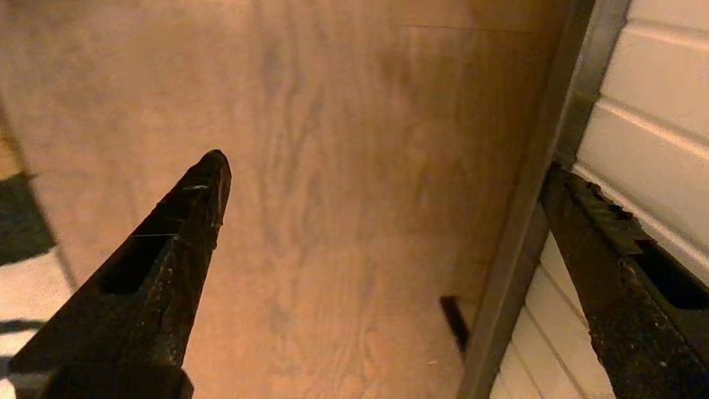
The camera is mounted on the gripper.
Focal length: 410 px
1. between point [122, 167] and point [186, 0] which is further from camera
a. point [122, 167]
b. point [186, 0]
a
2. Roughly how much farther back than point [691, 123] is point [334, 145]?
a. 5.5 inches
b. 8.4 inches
b
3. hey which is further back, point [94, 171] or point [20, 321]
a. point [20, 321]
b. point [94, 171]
a
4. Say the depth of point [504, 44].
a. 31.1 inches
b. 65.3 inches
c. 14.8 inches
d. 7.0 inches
c
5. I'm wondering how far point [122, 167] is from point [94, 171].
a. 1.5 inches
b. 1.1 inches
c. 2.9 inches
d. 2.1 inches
b
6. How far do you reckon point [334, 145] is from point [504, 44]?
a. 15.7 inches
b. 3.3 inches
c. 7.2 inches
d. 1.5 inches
c
